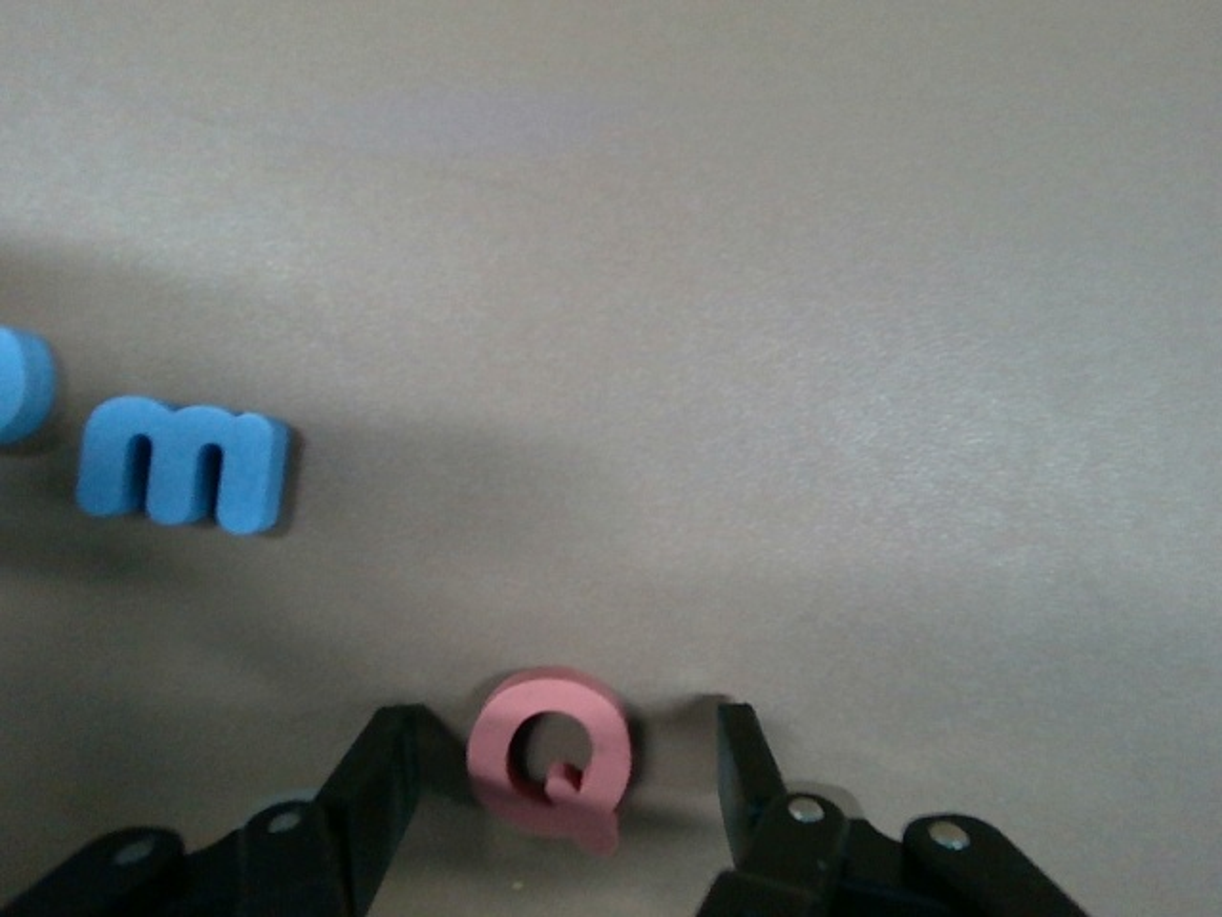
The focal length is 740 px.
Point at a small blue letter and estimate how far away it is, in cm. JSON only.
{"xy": [146, 447], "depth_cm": 14.6}
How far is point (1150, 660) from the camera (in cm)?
15.9
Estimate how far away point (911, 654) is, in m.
0.156
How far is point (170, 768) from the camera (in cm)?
15.0
